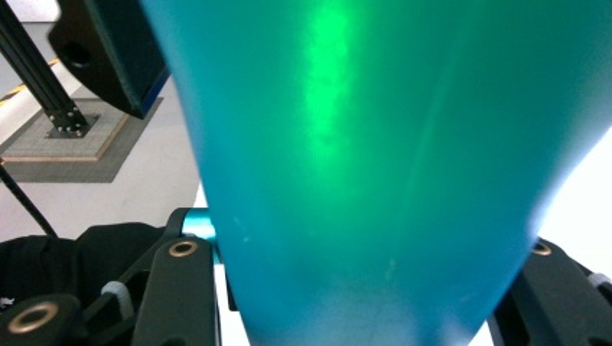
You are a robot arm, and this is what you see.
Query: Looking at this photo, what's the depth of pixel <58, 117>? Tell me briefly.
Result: The camera sees pixel <58, 117> at a depth of 1.340 metres.
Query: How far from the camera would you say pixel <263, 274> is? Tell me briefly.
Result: The z-distance from the camera to pixel <263, 274> is 0.064 metres.
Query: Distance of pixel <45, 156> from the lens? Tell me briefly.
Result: From where the picture was taken, pixel <45, 156> is about 1.283 metres away.
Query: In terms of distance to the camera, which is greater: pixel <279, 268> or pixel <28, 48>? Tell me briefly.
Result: Depth comparison of pixel <279, 268> and pixel <28, 48>: the farther is pixel <28, 48>.
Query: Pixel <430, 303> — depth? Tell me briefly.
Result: Pixel <430, 303> has a depth from the camera of 0.063 metres.
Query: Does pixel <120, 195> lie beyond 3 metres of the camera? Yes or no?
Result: No
